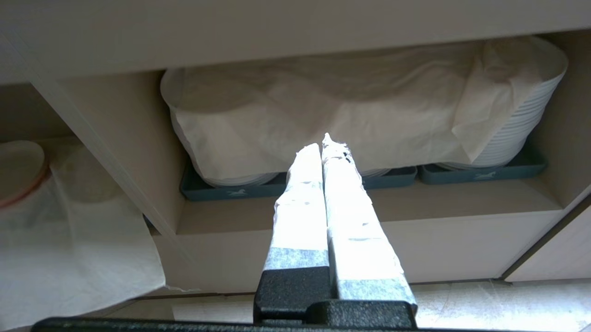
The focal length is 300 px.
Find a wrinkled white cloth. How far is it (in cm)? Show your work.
Location: (417, 103)
Opposite edges: (174, 128), (527, 97)
Apparent span = √((527 − 174)² + (128 − 97)²) = 354 px
True span ≈ 61.2 cm
Depth = focal length × true span ÷ apparent span = 300 × 61.2 ÷ 354 = 51.9 cm
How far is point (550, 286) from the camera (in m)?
0.85
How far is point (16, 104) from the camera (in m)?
0.72
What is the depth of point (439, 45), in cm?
56.2
